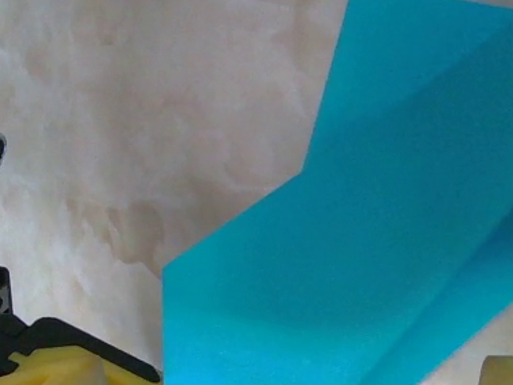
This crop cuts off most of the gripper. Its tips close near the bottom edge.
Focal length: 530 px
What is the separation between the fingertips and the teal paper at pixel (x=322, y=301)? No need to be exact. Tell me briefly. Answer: 19 mm in a straight line.
